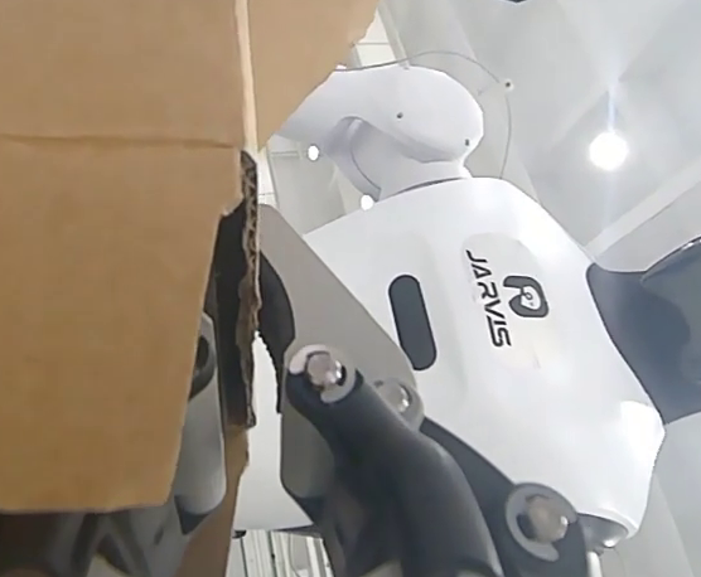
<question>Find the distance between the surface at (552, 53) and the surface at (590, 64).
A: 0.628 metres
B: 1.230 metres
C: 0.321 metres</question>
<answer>C</answer>
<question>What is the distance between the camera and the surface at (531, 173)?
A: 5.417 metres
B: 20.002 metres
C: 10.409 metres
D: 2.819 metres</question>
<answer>A</answer>
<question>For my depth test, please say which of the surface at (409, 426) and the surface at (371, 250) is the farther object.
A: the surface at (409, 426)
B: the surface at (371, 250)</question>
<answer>B</answer>
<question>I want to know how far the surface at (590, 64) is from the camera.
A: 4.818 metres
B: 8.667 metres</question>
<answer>A</answer>
